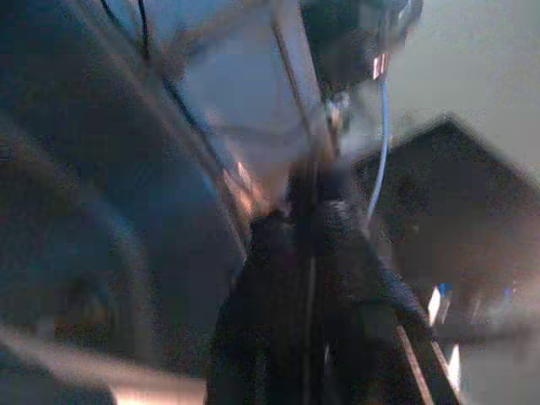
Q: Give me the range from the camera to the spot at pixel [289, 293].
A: Approximately 2.5 inches
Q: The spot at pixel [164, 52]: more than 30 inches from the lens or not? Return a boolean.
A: False
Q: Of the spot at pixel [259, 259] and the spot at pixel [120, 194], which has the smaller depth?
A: The spot at pixel [259, 259]
